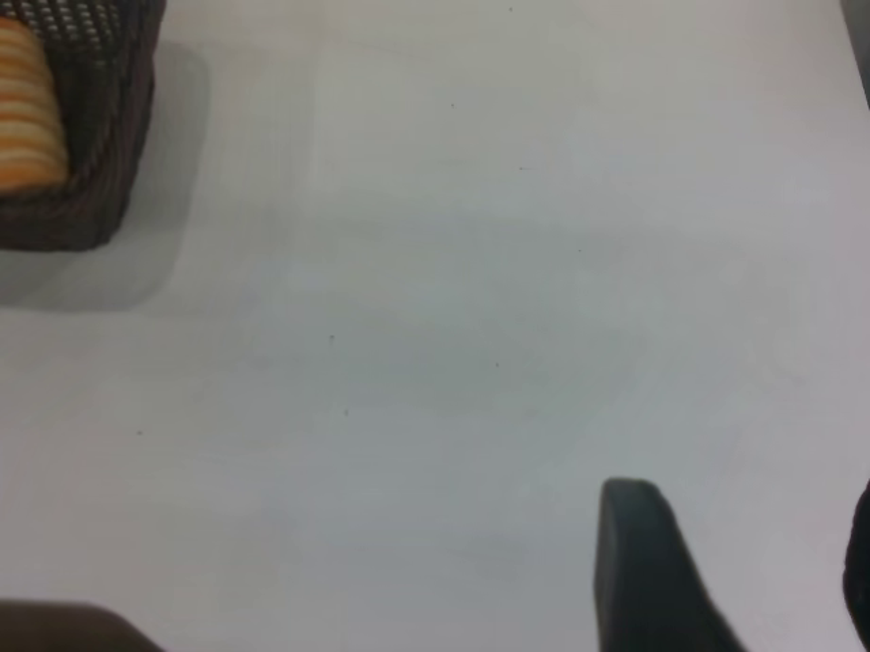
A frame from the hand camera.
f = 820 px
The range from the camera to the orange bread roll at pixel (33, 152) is 16.9 inches.
